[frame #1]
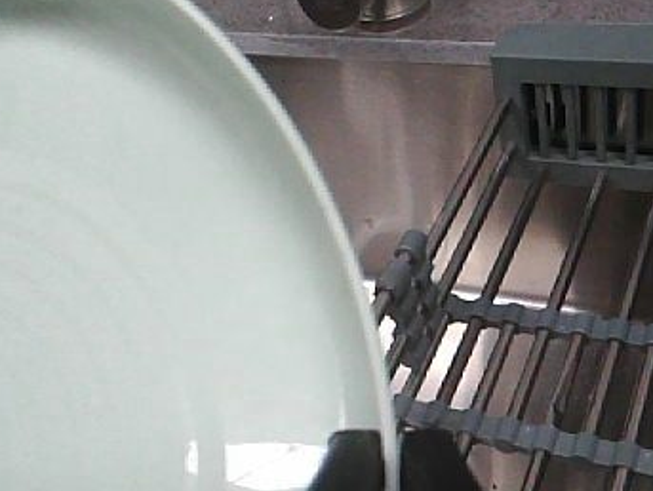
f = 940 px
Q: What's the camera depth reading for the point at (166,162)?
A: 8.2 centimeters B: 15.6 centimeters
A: B
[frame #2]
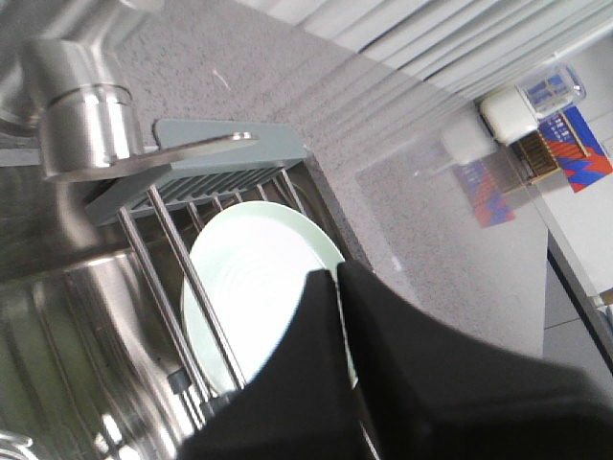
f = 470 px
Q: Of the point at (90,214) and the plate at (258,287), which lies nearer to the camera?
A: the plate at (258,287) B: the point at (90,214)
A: B
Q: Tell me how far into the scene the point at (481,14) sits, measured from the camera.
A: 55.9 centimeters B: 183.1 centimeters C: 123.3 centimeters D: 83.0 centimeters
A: D
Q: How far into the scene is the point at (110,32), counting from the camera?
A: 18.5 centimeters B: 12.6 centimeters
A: A
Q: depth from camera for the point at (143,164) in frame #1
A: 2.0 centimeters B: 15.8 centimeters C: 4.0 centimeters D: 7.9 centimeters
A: B
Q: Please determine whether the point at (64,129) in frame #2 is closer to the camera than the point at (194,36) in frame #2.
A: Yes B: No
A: A
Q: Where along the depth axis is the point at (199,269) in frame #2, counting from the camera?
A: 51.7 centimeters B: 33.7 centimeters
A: B
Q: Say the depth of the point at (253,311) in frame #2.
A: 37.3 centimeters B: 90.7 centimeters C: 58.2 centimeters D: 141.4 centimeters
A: A
